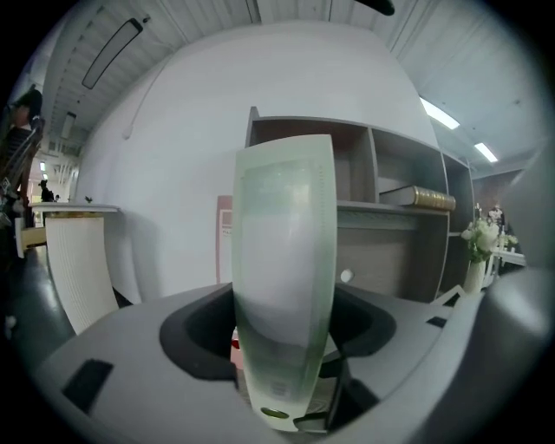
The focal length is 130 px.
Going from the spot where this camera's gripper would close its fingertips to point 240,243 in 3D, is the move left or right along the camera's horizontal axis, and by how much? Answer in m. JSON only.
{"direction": "left", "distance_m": 0.031}

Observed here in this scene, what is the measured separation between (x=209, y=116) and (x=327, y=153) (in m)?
0.665

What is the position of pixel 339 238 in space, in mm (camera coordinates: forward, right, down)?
(392, 189, 56)

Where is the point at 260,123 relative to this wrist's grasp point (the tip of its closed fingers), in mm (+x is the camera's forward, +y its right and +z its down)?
(183, -58, -308)

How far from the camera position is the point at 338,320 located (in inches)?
2.47

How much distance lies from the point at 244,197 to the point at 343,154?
1.457ft

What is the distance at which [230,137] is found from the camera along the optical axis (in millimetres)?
437

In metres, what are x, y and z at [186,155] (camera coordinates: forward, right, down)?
(0.458, -0.402, -0.283)

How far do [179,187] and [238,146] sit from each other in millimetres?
305

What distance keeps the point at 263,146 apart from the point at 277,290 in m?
0.084

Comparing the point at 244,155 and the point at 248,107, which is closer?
the point at 244,155

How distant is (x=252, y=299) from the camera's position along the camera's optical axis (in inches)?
2.74

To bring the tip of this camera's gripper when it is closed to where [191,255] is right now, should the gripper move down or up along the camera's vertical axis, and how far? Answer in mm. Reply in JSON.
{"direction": "down", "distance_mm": 84}

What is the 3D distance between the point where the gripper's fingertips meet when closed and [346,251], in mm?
353

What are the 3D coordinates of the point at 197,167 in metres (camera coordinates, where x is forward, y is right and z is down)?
(0.452, -0.329, -0.214)

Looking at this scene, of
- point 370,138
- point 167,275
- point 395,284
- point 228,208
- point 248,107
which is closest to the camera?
point 228,208

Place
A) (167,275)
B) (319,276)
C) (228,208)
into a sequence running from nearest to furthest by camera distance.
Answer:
(319,276) → (228,208) → (167,275)

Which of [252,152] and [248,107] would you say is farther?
[248,107]

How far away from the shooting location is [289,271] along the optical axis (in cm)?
6.4

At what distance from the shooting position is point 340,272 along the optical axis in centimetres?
39.6

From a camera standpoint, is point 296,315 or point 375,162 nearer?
point 296,315

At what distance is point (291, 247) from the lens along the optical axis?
0.212 ft

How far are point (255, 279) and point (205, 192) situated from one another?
1.584ft

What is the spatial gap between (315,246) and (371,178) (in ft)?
1.038

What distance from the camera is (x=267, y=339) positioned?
0.065 meters

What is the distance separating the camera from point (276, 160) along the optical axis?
7.0 cm

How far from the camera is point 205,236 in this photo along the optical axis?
45.2 centimetres
